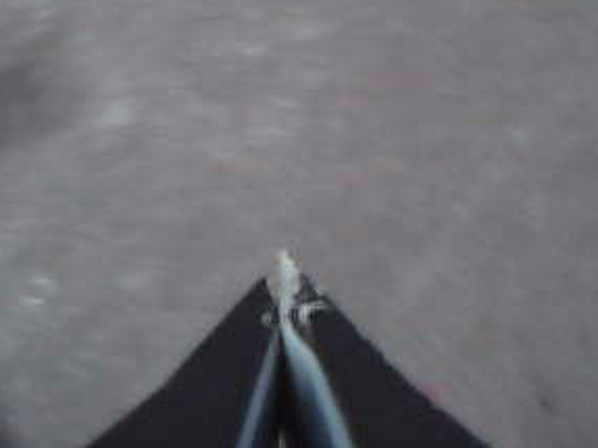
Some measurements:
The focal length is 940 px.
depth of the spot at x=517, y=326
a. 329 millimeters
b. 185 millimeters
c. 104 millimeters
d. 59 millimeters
a
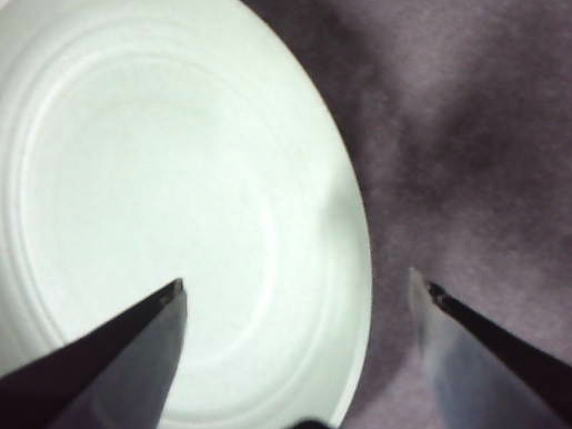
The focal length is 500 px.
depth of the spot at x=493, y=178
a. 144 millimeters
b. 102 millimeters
a
